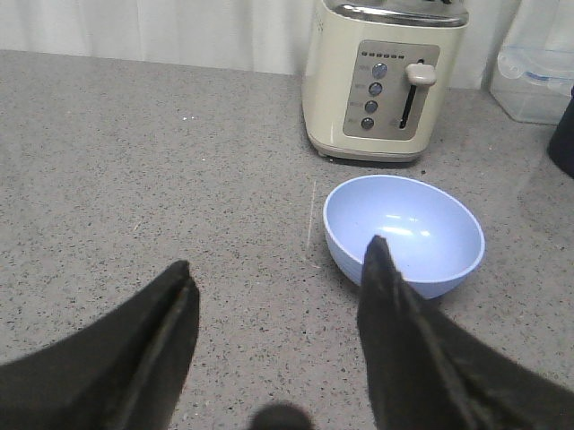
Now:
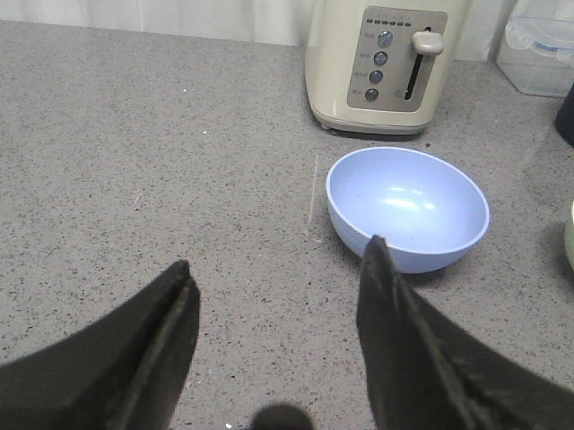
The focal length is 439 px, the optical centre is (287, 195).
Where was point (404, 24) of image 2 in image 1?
[397, 57]
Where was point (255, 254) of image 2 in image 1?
[252, 282]
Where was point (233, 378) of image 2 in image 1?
[230, 410]
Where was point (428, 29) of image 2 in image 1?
[421, 61]
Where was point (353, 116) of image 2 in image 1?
[350, 144]
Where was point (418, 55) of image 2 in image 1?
[412, 86]
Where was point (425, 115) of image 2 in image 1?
[420, 143]
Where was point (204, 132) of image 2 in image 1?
[203, 159]
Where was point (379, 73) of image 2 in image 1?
[374, 102]
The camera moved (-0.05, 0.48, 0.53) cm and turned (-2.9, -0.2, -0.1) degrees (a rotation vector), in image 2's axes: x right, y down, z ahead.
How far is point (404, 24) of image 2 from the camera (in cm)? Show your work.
In image 1: (397, 57)
Lens distortion: small
With the camera's turn undone = (397, 57) rotated by (2.9, 0.2, 0.1) degrees = (401, 32)
Disparity in y = 32 - 24 = 8 px, too small to triangulate
Estimated depth ~ 42.7 cm
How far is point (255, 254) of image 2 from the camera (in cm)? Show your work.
In image 1: (252, 282)
Lens distortion: small
With the camera's turn undone = (252, 282) rotated by (2.9, 0.2, 0.1) degrees = (254, 259)
Disparity in y = 259 - 254 = 5 px, too small to triangulate
Estimated depth ~ 37.4 cm
